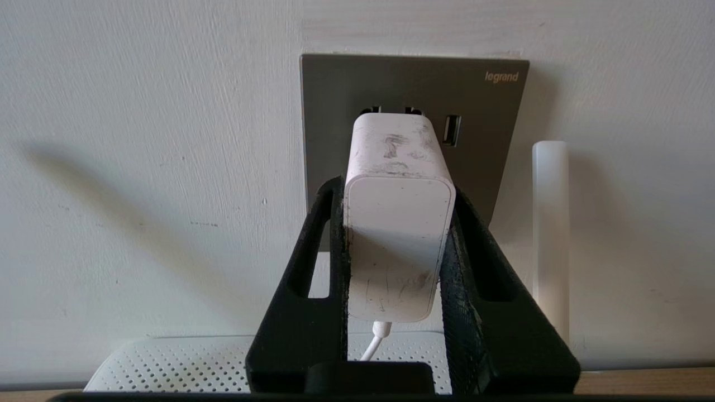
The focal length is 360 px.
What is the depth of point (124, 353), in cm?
20.8
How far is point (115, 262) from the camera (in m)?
0.186
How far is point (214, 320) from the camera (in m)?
0.208
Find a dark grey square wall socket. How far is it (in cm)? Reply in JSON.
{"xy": [462, 91], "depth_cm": 14.0}
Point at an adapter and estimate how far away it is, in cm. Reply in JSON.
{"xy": [398, 204], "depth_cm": 9.9}
